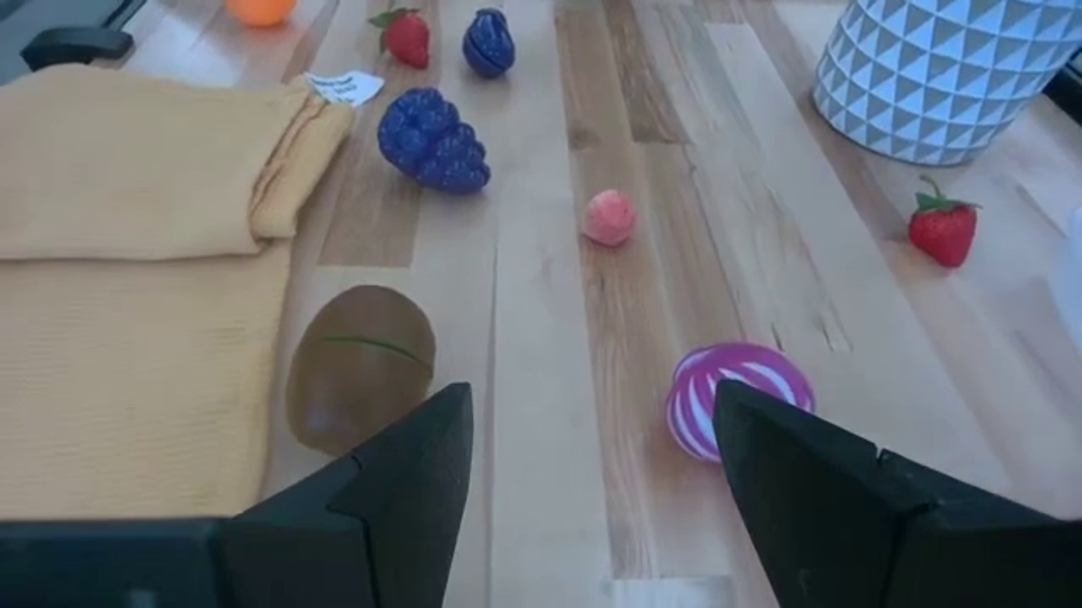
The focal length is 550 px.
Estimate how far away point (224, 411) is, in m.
0.212
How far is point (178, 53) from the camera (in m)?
0.381
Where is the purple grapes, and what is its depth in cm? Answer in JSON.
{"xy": [433, 139], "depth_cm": 28.7}
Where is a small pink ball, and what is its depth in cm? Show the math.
Position in the image: (611, 215)
Edge pixels: (605, 247), (614, 190)
Size in pixels = sqrt((614 - 605)^2 + (247 - 190)^2) = 58 px
Physical size ≈ 3.0 cm
Depth = focal length * physical size / size in pixels = 550 * 3.0 / 58 = 28.4 cm
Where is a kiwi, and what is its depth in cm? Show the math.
Position in the image: (360, 365)
Edge pixels: (286, 411), (427, 317)
Size in pixels = sqrt((427 - 286)^2 + (411 - 317)^2) = 169 px
Physical size ≈ 6.0 cm
Depth = focal length * physical size / size in pixels = 550 * 6.0 / 169 = 19.5 cm
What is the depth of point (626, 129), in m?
0.368
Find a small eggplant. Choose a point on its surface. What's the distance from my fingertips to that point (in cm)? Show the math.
Where the fingertips would meet: at (596, 402), depth ≈ 10.9 cm
Small eggplant: at (487, 41), depth ≈ 37.6 cm
Ahead = object depth - fingertip depth = 37.6 - 10.9 = 26.7 cm
Right of the fingertips ≈ -4.8 cm
Down from the fingertips ≈ -20.2 cm
Distance = sqrt(ahead^2 + right^2 + down^2) = sqrt(26.7^2 + (-4.8)^2 + (-20.2)^2) = 33.8 cm
